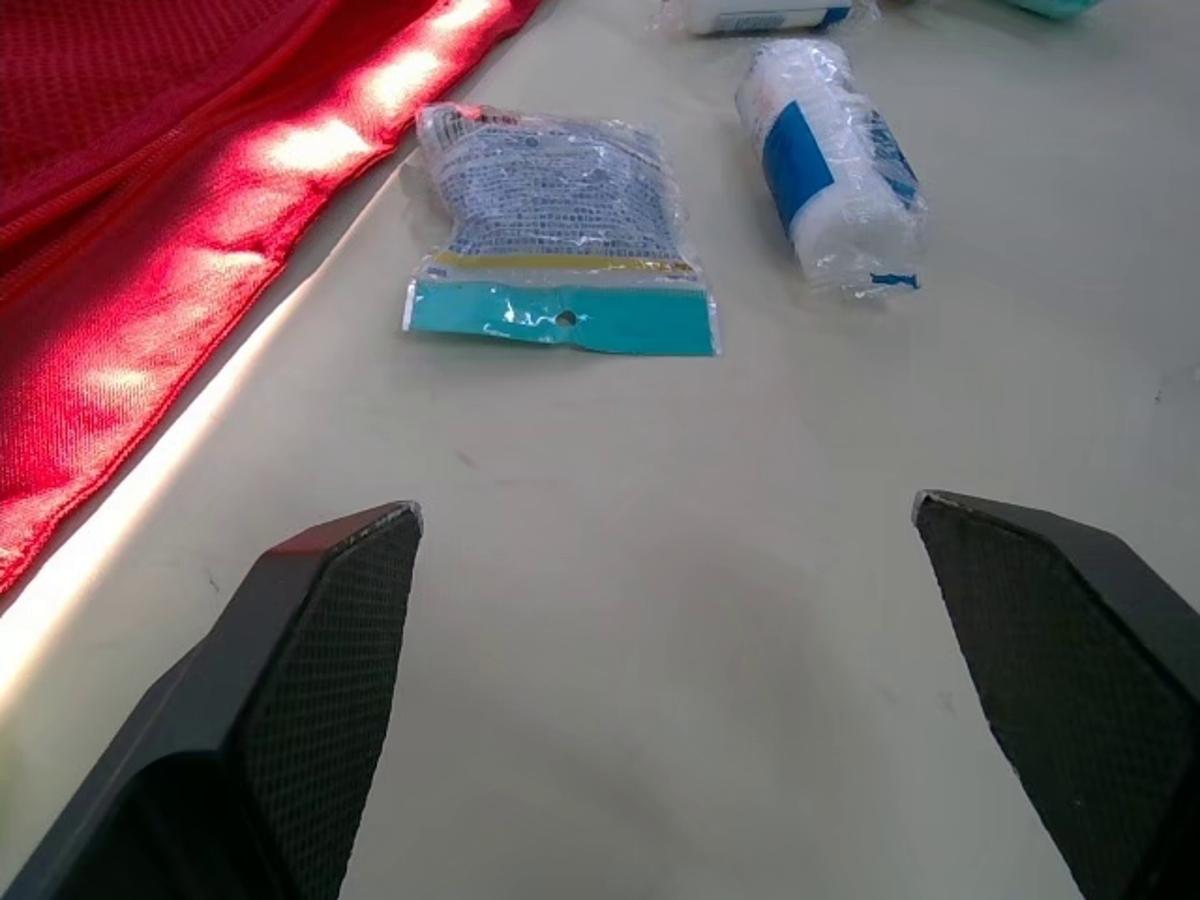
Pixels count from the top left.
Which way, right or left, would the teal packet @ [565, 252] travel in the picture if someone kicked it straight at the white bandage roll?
right
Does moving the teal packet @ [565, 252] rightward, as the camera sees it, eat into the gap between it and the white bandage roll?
yes
